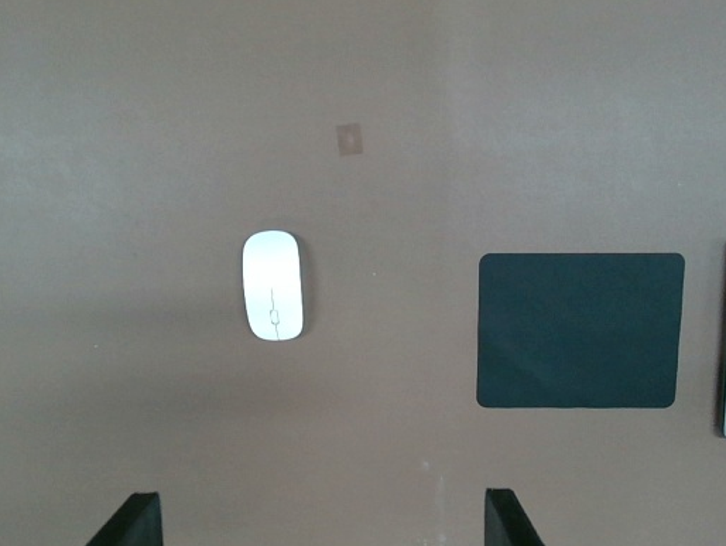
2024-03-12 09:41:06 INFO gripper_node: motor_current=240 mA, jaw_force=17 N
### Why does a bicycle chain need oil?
Oil reduces friction and wear between the chain's moving parts and helps prevent rust.

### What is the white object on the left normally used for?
Moving a computer's pointer

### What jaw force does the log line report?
17 N

### what is distance of the mouse at [273, 283] to the camera
Say it as you would aloud.
Fifty-six centimetres

### Where along the depth axis is point [493, 406], counting from the camera? Say it as you would aloud.
Fifty-seven centimetres

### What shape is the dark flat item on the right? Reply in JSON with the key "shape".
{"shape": "rounded rectangle"}

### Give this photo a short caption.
Computer mouse and dark mat on a table

### What's the distance to point [13, 287] from the camera position? Say it as you would aloud.
Fifty-eight centimetres

